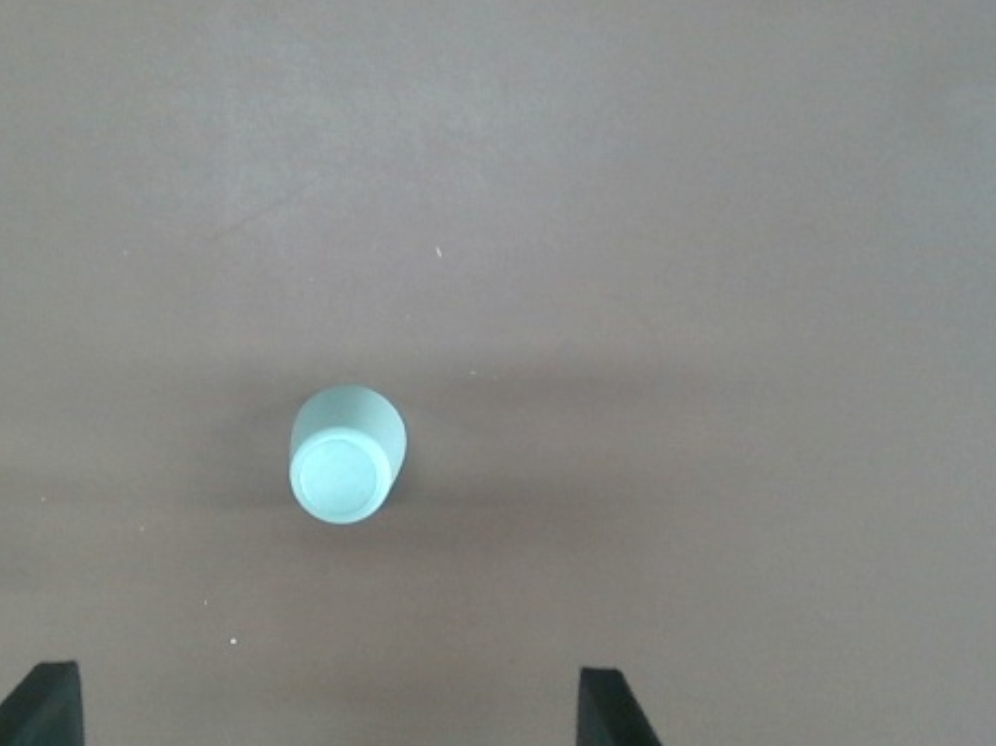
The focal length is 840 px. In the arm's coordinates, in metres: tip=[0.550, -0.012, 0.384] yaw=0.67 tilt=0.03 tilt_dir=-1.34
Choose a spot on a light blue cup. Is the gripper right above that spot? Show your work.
Light blue cup: pixel (349, 431)
Going straight down, the gripper lands at: (381, 386)
Gap right in the picture ≈ -0.016 m
Gap up in the picture ≈ -0.012 m
Picture right, in the arm's axes = (cos(yaw), sin(yaw)) = (cos(0.67), sin(0.67)) = (0.784, 0.621)
Picture up, in the arm's axes = (-sin(yaw), cos(yaw)) = (-0.621, 0.784)
Move = gap right × picture right + gap up × picture up = -0.016 × (0.784, 0.621) + (-0.012) × (-0.621, 0.784) = (-0.005, -0.019) m
Goal = tip + move = (0.550, -0.012) + (-0.005, -0.019) = (0.545, -0.031) m
Length of the move = √((-0.005)² + (-0.019)²) = 0.01965 m
Lined up (within 0.02 m)? 0.01965 < 0.02, so yes
